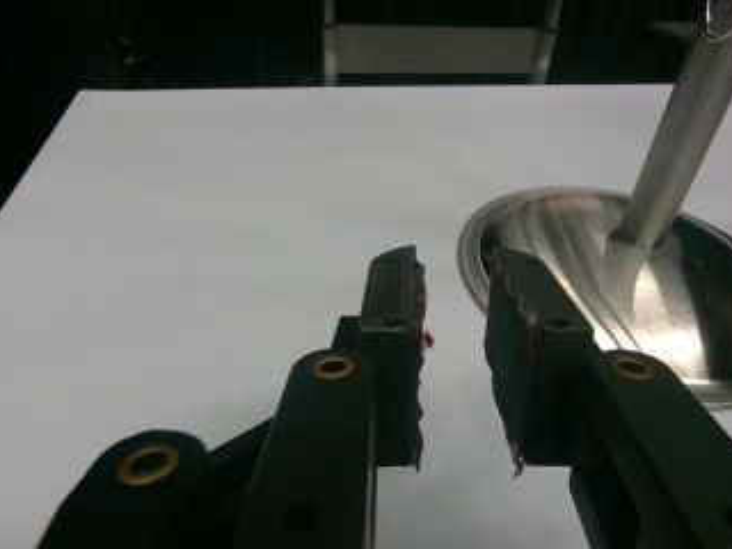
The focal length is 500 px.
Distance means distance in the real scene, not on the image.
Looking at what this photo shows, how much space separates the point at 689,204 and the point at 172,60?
6.350 ft

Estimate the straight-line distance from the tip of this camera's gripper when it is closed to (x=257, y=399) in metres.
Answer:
0.080

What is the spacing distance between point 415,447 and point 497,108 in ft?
1.108

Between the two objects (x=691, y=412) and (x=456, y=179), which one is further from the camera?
(x=456, y=179)

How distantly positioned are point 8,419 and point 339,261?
4.77 inches

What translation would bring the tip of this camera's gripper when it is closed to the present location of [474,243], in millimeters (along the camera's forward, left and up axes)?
(110, -30, 16)

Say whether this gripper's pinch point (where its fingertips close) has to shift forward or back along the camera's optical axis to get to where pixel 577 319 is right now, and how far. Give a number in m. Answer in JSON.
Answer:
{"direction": "back", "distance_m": 0.036}

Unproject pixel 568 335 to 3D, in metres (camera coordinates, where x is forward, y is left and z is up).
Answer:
(0.072, -0.030, -0.009)

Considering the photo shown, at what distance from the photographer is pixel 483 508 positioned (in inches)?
5.14

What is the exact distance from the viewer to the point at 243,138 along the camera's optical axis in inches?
12.16

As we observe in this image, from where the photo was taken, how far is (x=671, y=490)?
1.91 inches

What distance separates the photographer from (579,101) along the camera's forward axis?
389 mm

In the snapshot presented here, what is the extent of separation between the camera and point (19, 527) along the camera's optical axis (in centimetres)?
12.7

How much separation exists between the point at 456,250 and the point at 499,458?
10.4 cm

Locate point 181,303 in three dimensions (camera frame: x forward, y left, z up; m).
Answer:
(0.192, 0.068, -0.011)

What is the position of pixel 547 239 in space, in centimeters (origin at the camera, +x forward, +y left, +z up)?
(22.2, -8.3, 1.6)

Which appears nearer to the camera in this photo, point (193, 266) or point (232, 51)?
point (193, 266)

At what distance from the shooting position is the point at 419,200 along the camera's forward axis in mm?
257

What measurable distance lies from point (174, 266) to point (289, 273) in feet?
0.152

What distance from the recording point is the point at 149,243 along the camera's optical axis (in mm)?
222

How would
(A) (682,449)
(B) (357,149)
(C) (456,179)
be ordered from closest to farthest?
(A) (682,449) < (C) (456,179) < (B) (357,149)

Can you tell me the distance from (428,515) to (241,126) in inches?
10.51

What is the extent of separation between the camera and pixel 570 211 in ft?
0.792

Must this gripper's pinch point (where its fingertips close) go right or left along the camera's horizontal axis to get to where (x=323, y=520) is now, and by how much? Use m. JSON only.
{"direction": "left", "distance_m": 0.023}

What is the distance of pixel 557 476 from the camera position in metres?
0.137

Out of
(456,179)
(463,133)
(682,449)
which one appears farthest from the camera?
(463,133)

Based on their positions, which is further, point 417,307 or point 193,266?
point 193,266
